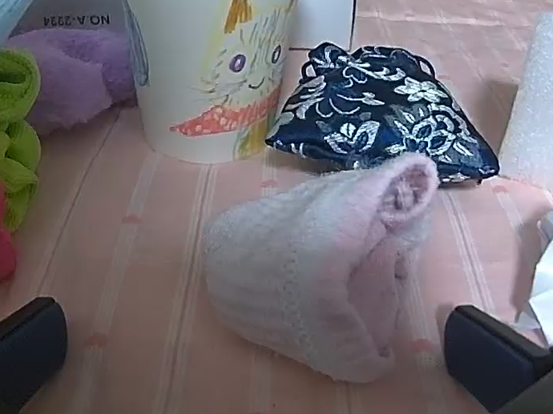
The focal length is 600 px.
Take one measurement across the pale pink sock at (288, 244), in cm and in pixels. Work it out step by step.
True size ≈ 5.2 cm
Opposite edges: (208, 224), (408, 275)
Apparent size = √((408 - 208)² + (275 - 224)²) = 206 px
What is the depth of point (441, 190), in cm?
21.2
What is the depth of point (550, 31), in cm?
18.8
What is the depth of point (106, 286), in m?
0.167
